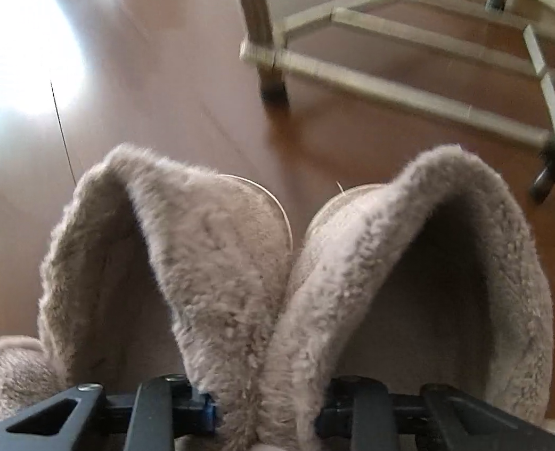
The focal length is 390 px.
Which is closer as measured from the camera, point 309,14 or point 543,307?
point 543,307

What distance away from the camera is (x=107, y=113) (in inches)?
15.05

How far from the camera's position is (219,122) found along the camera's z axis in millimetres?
349

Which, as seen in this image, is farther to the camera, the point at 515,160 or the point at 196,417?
the point at 515,160

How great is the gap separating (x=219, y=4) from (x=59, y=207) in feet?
1.063

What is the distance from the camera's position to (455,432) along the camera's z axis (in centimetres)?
6.5

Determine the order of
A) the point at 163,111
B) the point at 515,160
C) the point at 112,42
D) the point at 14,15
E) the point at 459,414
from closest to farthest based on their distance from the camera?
1. the point at 459,414
2. the point at 515,160
3. the point at 163,111
4. the point at 112,42
5. the point at 14,15

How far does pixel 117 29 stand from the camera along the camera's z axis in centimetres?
47.6

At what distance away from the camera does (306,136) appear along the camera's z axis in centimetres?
32.8

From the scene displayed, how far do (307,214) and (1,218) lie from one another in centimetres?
30.2

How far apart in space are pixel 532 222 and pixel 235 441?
0.281m

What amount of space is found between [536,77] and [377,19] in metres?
0.186

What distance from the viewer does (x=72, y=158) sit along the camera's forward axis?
0.358 m

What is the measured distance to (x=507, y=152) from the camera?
0.984 feet

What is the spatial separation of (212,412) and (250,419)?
0.011 m

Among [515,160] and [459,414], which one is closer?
[459,414]

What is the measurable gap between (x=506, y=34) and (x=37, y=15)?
0.765 metres

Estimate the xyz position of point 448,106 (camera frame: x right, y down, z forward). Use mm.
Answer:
(152, -108, 327)

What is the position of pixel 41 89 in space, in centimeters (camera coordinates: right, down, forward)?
(-30.0, -18.3, 43.6)

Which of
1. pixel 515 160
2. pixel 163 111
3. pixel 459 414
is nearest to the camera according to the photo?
pixel 459 414

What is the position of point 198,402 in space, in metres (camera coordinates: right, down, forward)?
(-0.018, 0.041, 0.087)

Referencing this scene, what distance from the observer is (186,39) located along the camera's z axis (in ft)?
1.406

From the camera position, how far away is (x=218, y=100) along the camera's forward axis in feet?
1.195
